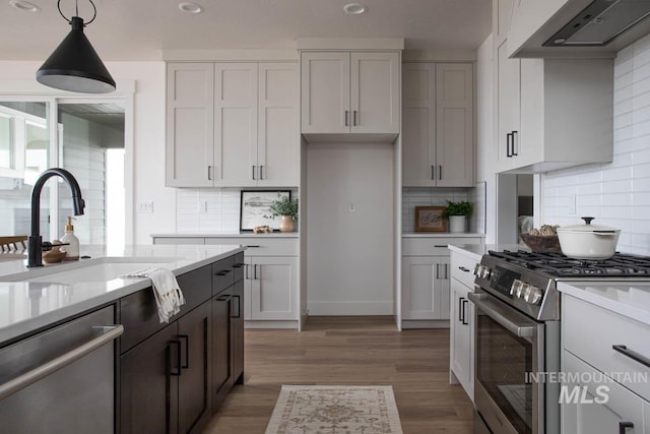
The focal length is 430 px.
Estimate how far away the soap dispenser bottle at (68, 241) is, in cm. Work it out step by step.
Edge pixels: (67, 217), (72, 260)
Real span ≈ 18.3 cm
Apparent span = √((72 − 67)² + (260 − 217)²) = 43 px
Depth = focal length × real span ÷ apparent span = 430 × 18.3 ÷ 43 = 183.0 cm
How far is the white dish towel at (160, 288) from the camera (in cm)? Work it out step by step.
Edge pixels: (127, 273), (167, 323)
Real span ≈ 21.9 cm
Apparent span = √((167 − 127)² + (323 − 273)²) = 64 px
Depth = focal length × real span ÷ apparent span = 430 × 21.9 ÷ 64 = 147.1 cm
